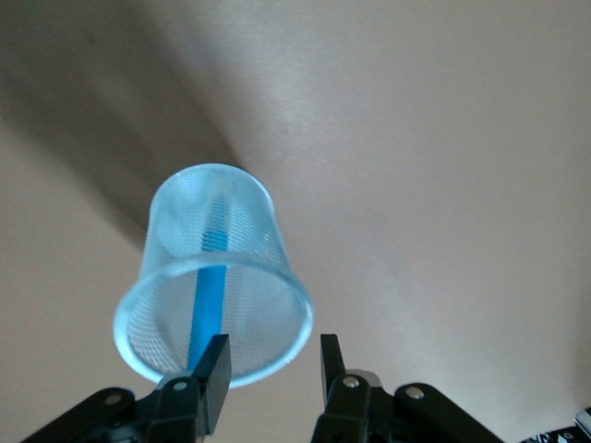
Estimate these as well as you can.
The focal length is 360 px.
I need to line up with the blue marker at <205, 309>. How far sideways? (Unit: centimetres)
3.5 cm left
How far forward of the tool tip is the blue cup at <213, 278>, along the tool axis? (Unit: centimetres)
2.6 cm
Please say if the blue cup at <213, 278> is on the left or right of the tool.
left
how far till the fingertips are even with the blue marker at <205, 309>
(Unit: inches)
0.7 in
